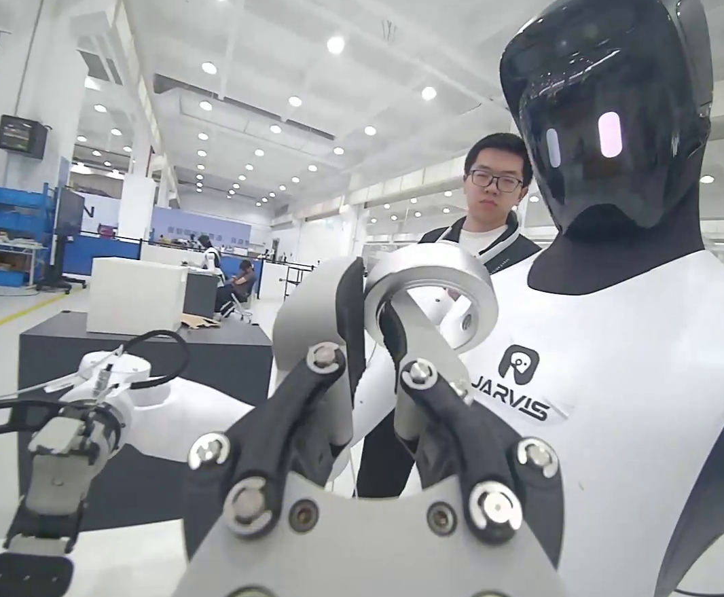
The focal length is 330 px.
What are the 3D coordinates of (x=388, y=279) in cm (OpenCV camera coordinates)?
(1.0, -0.7, 11.8)

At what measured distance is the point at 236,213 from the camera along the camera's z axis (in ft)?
24.59

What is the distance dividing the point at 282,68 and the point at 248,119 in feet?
6.15

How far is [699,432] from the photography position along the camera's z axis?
18.3cm

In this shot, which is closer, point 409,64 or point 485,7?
point 485,7

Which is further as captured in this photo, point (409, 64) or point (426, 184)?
point (426, 184)

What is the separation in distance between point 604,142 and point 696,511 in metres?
0.29

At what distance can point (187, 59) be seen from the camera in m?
5.07

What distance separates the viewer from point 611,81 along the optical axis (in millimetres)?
237

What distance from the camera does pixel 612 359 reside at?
220mm

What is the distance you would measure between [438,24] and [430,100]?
4.550 ft

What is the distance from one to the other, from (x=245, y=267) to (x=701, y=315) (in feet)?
15.76

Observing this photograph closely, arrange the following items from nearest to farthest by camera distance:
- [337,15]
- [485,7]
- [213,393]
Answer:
[213,393] < [485,7] < [337,15]

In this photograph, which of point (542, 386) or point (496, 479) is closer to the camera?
point (496, 479)

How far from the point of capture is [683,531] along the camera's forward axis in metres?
0.20

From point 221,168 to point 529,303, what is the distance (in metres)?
8.37

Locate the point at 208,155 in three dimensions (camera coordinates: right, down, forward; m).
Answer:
(-3.479, -3.232, 7.253)

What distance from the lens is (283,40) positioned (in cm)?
437.6

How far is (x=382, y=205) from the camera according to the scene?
7527 millimetres

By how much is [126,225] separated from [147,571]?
24.561 feet

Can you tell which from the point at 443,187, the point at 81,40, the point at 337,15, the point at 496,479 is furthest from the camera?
the point at 443,187

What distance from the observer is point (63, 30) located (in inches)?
161.70

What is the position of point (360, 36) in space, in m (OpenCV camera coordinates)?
(-0.019, -3.480, 4.106)
